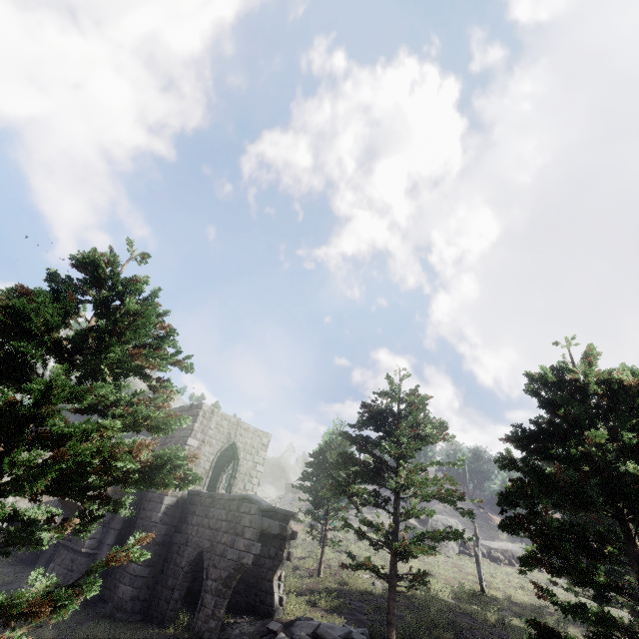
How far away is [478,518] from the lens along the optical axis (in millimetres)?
59656

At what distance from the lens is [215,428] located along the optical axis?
766 inches

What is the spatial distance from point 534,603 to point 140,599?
26383mm

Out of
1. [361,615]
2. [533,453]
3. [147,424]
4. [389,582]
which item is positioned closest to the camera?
[147,424]

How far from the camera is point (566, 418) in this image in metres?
7.64

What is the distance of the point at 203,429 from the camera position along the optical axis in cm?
1884

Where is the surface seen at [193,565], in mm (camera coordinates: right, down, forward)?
(-5701, 11109, 14422)

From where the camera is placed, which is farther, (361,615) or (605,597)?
(361,615)

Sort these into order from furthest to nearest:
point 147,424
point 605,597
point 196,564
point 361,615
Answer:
point 361,615 > point 196,564 > point 605,597 > point 147,424

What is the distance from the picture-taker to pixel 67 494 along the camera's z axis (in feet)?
20.1

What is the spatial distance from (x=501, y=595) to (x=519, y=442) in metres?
22.6

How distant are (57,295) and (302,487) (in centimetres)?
1944

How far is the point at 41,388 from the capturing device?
4180 mm

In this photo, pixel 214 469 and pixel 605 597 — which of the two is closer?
pixel 605 597

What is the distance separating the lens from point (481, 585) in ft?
77.7

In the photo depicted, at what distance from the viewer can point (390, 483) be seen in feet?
45.3

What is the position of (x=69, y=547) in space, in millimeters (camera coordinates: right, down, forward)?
(-12445, 11352, 15898)

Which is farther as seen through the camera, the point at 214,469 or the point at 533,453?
the point at 214,469

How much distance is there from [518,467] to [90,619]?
1807cm

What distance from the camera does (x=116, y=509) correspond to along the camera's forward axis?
289 inches

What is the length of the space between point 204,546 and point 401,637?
9.05 m

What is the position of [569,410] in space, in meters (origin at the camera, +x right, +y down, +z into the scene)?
(5.64, 2.06, 7.21)

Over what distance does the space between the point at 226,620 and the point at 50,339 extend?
15.2 metres
